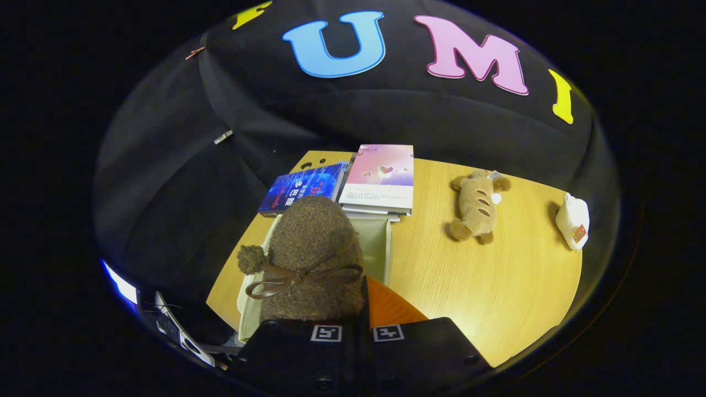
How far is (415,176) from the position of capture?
1.720 ft

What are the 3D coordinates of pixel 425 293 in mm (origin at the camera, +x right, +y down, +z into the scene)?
(138, 205, 311)

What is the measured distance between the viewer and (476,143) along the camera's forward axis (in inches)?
19.06

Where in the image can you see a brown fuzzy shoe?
(311, 251)

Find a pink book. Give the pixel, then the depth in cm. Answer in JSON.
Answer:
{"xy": [380, 176], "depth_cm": 42.1}

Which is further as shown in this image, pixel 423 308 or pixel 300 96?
pixel 300 96

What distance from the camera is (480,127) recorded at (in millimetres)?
430

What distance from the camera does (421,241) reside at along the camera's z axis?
0.389m

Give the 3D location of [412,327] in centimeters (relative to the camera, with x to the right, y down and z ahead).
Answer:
(2.5, 6.5, 6.2)

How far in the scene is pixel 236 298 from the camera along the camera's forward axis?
0.351 m

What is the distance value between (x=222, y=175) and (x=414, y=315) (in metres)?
0.996

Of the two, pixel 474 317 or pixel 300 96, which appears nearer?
pixel 474 317

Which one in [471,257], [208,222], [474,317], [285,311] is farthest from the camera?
[208,222]

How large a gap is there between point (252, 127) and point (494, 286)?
46.10 inches

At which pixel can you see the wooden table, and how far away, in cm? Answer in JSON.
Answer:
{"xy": [496, 286], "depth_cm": 26.7}

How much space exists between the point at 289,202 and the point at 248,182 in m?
0.584

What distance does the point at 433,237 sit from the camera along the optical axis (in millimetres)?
389

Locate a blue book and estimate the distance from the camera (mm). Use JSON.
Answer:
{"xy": [300, 190], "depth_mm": 502}

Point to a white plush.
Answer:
(572,221)

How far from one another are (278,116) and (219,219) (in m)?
0.649

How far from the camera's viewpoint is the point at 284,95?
560 mm

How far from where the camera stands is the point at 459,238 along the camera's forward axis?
34.6 centimetres

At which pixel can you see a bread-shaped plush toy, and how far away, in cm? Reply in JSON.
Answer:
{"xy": [477, 203], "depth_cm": 35.0}
